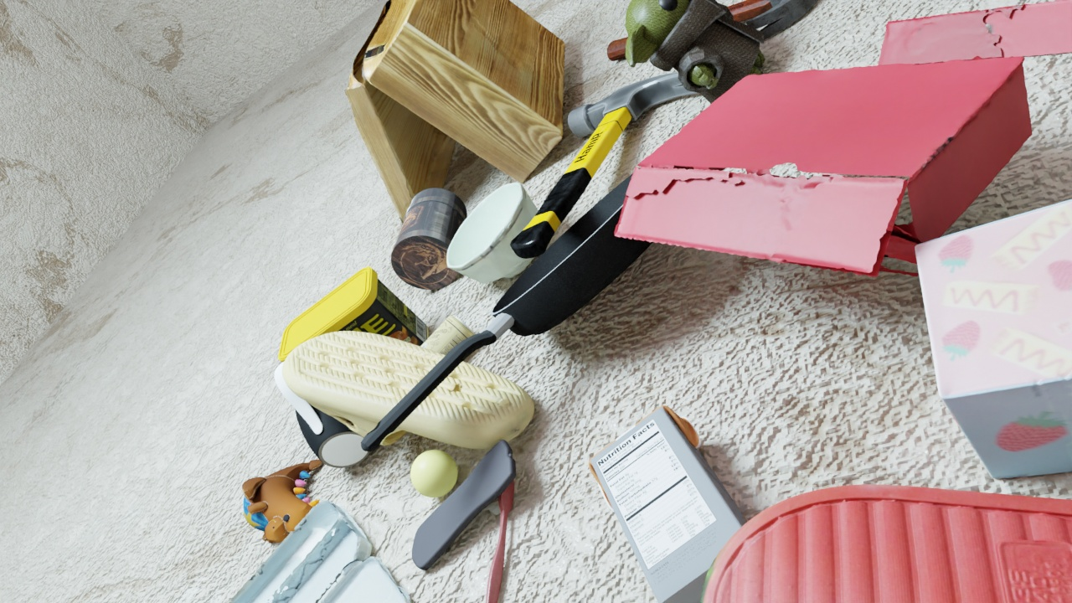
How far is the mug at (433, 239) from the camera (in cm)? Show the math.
Edges: (429, 188), (429, 290)
Actual size parallel to the image plane: about 12.6 cm
Size in pixels = 290 - 188 = 102 px
Focal length: about 770 px
Distance from the camera = focal length * actual size / size in pixels = 770 * 12.6 / 102 = 95.1 cm
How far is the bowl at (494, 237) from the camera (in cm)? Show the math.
Edges: (495, 189), (494, 281)
Actual size parallel to the image plane: about 9.9 cm
Size in pixels = sqrt((495 - 494)^2 + (281 - 189)^2) = 92 px
Distance from the camera = focal length * actual size / size in pixels = 770 * 9.9 / 92 = 82.9 cm
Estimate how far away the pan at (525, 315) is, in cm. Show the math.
Edges: (361, 448), (619, 216)
Actual size parallel to the image plane: about 29.0 cm
Size in pixels = sqrt((619 - 361)^2 + (448 - 216)^2) = 347 px
Distance from the camera = focal length * actual size / size in pixels = 770 * 29.0 / 347 = 64.4 cm
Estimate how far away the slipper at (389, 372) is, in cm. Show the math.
Edges: (281, 364), (527, 426)
Actual size parallel to the image plane: about 23.1 cm
Size in pixels = sqrt((527 - 281)^2 + (426 - 364)^2) = 254 px
Distance from the camera = focal length * actual size / size in pixels = 770 * 23.1 / 254 = 70.0 cm
